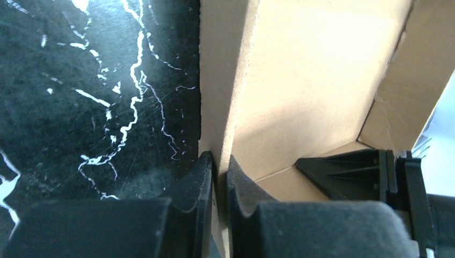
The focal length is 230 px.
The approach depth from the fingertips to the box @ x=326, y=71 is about 9.4 centimeters.
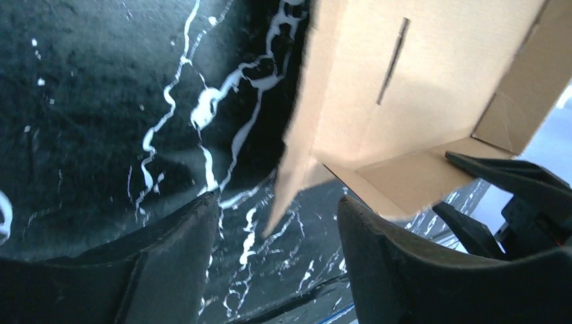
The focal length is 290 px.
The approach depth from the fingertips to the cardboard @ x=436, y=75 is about 14.0 centimeters.
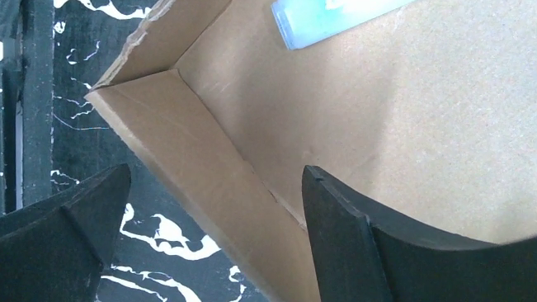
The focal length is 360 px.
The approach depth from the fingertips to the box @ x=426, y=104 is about 2.5 centimeters.
